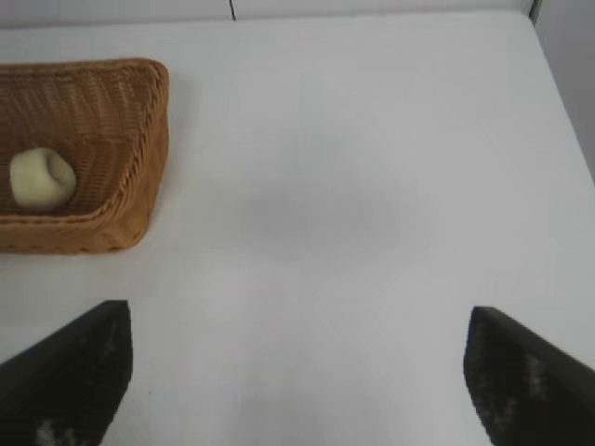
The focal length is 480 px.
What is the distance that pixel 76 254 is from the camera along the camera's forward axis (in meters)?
0.41

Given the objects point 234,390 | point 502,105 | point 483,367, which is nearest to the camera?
point 483,367

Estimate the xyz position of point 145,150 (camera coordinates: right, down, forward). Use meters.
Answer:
(-0.131, -0.054, 0.388)

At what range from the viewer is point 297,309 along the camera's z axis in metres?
0.38

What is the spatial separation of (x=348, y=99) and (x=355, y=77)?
0.04m

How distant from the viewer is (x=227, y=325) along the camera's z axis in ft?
1.22

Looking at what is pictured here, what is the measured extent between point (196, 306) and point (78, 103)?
0.809 feet

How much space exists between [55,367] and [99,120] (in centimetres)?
45.1

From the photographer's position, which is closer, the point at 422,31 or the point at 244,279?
the point at 244,279

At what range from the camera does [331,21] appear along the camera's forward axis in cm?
59.4

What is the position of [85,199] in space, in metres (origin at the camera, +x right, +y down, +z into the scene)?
(-0.210, -0.017, 0.453)

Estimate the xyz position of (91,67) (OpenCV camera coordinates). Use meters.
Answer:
(-0.202, -0.140, 0.448)

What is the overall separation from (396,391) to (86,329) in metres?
0.28

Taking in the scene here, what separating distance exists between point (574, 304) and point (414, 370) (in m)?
0.14

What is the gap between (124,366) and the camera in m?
0.12

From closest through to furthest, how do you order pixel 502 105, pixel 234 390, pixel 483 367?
pixel 483 367 < pixel 234 390 < pixel 502 105

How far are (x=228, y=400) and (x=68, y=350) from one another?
27.1 cm

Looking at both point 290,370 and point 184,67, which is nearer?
point 290,370

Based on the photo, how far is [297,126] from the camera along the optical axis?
49.0cm

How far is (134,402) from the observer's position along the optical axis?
343 millimetres

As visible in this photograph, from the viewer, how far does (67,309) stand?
0.39 meters

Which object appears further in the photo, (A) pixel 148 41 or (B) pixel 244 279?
(A) pixel 148 41

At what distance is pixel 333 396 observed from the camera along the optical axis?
339mm
